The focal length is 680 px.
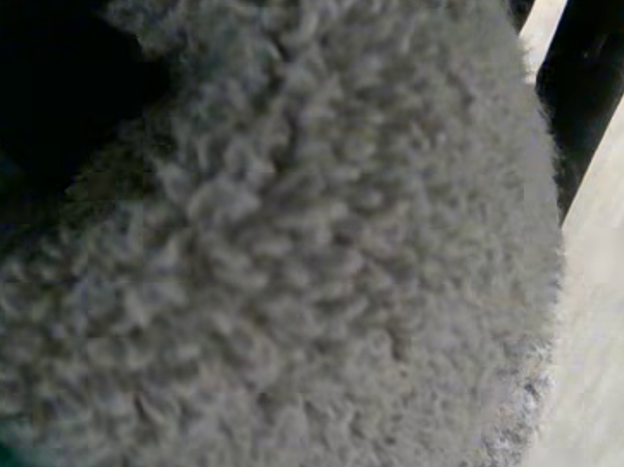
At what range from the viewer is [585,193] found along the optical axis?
48.8cm

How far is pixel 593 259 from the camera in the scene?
0.47 meters

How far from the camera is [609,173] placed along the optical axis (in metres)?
0.49

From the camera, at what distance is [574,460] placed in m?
0.44

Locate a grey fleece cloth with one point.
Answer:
(309, 236)

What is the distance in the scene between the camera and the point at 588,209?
0.48 meters

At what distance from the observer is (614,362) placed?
0.46 m

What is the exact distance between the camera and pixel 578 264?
0.47 m
